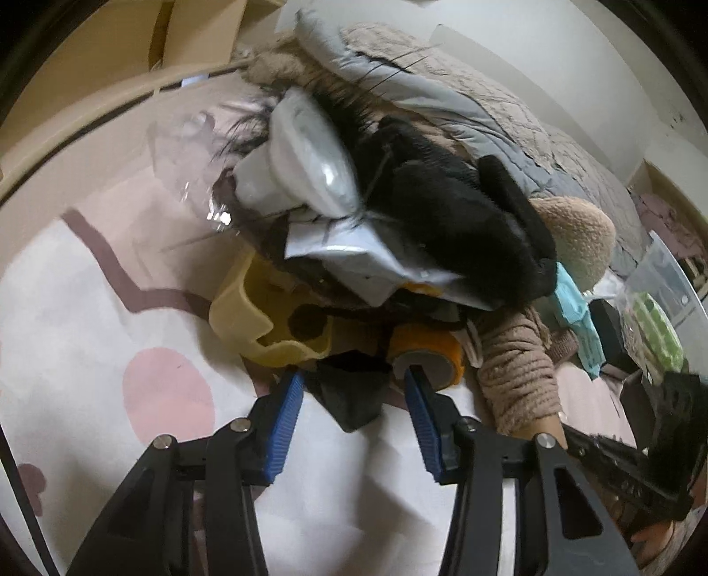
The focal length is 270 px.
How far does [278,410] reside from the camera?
3.32 inches

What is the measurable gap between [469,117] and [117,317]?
28.01 inches

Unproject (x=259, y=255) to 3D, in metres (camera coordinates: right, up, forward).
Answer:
(-0.033, 0.017, 0.094)

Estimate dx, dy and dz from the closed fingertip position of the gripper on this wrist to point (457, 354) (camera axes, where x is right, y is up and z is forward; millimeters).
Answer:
(56, 9, 1)

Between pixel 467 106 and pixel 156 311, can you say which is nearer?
pixel 156 311

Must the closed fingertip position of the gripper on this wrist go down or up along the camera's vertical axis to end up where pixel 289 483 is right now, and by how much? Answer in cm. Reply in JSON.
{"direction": "down", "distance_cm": 3.9}

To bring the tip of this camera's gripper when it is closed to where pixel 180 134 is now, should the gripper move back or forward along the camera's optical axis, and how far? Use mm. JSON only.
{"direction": "forward", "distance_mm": 42}

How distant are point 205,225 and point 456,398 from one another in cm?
18.4

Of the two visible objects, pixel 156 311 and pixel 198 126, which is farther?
pixel 198 126

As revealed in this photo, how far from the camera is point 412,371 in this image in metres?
0.110

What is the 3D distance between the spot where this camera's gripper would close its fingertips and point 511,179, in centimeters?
15.2

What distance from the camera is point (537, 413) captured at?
0.382 ft

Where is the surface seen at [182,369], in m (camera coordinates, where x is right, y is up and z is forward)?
(-0.071, -0.028, 0.097)

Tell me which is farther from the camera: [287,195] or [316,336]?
[316,336]

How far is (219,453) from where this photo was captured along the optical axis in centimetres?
6.2

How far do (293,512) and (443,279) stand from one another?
0.361ft

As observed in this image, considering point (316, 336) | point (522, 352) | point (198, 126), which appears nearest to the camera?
point (316, 336)

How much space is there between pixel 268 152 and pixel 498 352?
0.160 m

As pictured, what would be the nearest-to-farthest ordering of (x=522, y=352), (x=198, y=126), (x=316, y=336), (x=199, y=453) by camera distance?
(x=199, y=453), (x=316, y=336), (x=522, y=352), (x=198, y=126)

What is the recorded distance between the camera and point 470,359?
144 mm

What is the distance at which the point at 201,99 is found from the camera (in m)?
0.298

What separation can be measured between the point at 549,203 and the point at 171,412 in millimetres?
354

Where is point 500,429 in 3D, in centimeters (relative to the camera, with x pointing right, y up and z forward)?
(9.0, -7.5, 13.2)

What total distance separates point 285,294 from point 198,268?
56mm

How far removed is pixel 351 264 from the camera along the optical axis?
0.292ft

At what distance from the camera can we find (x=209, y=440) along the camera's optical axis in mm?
67

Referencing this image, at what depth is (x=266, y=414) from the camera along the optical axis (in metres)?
0.082
